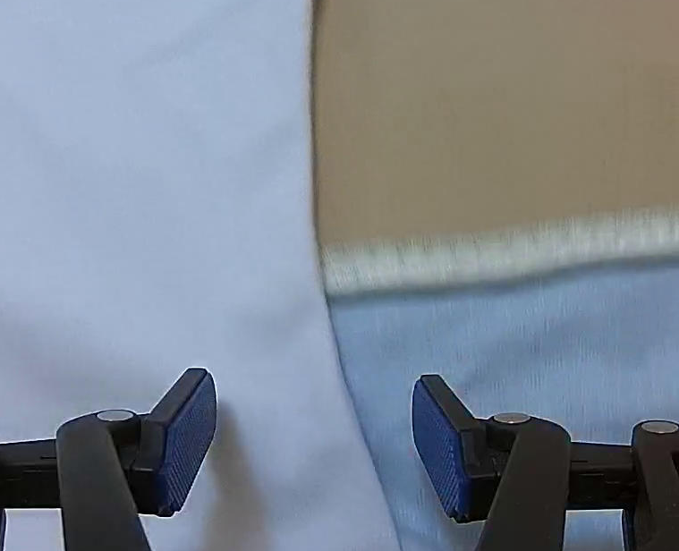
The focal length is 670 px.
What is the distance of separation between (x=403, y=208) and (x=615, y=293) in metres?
0.065

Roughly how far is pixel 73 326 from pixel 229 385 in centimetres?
5.4

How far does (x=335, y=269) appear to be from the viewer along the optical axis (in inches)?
7.31

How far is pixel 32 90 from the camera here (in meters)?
0.236

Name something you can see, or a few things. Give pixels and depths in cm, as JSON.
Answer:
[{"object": "blue cloth", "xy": [635, 346], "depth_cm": 16.5}]

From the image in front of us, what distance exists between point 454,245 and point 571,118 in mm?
60

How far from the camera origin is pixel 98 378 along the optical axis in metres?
0.181

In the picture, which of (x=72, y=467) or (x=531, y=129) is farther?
(x=531, y=129)

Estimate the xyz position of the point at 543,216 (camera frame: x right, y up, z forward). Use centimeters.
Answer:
(5.9, 1.7, 18.5)

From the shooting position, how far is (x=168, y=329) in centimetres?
18.4

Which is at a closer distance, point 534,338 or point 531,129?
point 534,338

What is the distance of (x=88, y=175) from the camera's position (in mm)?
213

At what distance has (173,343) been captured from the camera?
182 mm

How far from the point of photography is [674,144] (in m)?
0.190

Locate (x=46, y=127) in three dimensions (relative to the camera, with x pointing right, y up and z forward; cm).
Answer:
(-10.8, 5.3, 22.6)

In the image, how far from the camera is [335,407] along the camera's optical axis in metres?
0.167

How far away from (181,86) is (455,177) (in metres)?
0.101

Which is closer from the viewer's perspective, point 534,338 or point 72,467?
point 72,467
